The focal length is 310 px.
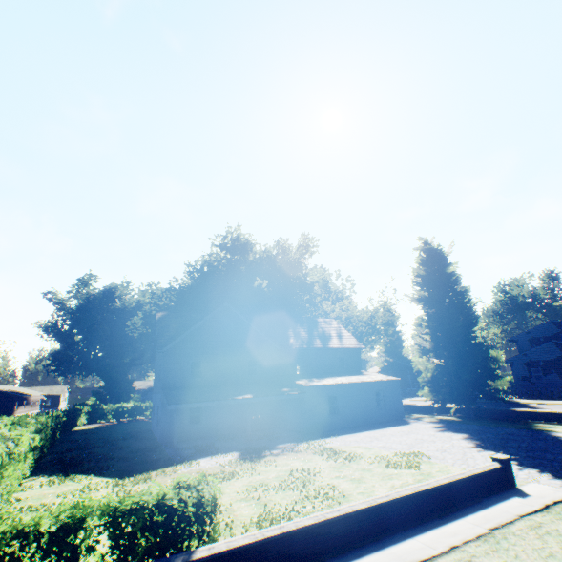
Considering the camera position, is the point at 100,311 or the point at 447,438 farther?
the point at 100,311

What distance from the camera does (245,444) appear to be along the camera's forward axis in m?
20.1

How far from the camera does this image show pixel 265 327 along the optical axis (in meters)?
32.5

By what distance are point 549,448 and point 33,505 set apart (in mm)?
22127

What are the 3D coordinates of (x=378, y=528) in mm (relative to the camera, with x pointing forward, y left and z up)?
(7280, -2406, -6139)

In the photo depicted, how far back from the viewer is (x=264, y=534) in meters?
6.23

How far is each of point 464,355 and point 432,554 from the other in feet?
70.4

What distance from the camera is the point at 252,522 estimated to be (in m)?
8.58

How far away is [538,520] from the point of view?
7.34 meters

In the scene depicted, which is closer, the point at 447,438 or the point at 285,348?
the point at 447,438

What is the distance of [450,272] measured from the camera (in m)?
26.9

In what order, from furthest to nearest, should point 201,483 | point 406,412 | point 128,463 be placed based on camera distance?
point 406,412 → point 128,463 → point 201,483

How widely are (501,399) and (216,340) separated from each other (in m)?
23.4

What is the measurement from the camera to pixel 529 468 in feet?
37.5

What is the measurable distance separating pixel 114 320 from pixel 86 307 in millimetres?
7521

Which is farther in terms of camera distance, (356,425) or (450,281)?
(450,281)

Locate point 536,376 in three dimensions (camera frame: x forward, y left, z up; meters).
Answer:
(44.44, -38.29, -14.46)

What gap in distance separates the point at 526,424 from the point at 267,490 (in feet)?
65.0

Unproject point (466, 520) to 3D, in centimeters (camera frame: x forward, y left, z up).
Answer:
(762, -482, -626)

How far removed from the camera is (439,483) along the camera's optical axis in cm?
845

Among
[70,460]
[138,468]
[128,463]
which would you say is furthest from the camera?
[70,460]

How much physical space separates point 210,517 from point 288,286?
1470 inches

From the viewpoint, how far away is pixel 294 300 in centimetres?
4542
